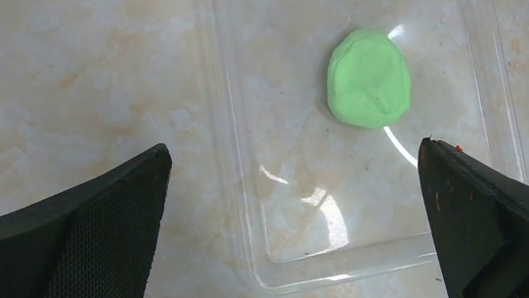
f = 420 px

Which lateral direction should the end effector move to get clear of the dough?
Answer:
left
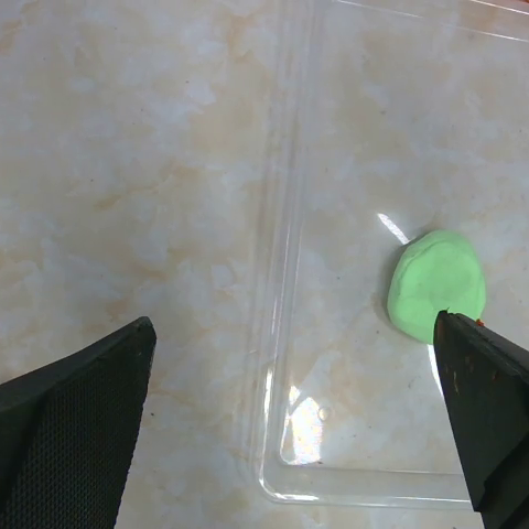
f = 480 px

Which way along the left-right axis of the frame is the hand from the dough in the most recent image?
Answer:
left
